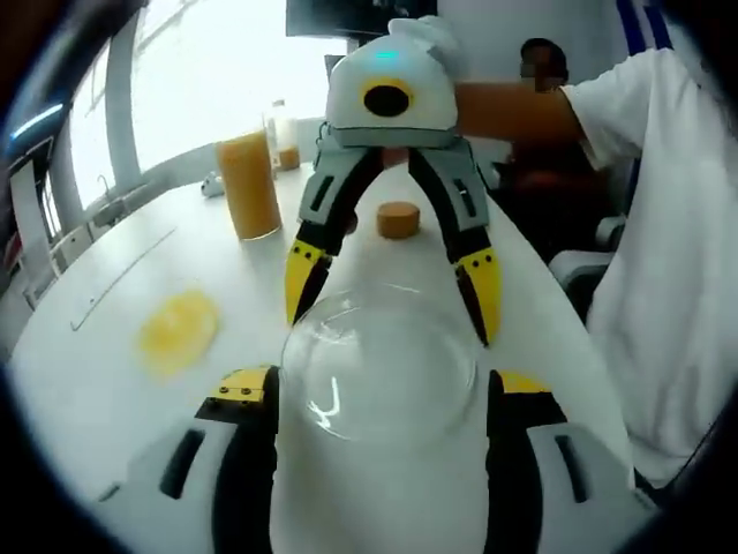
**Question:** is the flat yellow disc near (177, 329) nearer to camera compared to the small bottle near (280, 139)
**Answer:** yes

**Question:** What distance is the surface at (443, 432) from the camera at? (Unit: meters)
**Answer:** 0.096 meters

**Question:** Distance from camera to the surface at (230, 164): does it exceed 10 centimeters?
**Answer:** yes

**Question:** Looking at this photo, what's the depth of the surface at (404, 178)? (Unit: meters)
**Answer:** 0.469 meters

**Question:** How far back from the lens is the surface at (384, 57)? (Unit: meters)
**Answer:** 0.086 meters

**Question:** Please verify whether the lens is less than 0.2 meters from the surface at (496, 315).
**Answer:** yes

